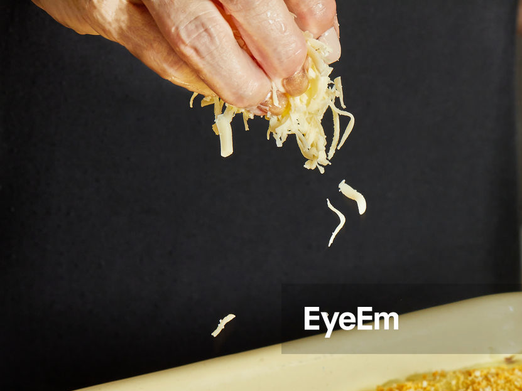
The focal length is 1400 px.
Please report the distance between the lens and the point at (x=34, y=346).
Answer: 0.725 metres
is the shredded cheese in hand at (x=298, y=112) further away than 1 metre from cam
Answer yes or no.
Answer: No
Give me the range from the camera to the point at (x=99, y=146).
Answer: 0.702 metres
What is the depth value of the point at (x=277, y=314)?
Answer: 0.758 metres
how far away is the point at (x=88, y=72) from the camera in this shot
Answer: 0.689 metres
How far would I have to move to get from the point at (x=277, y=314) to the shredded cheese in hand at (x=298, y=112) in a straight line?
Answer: 0.217 metres
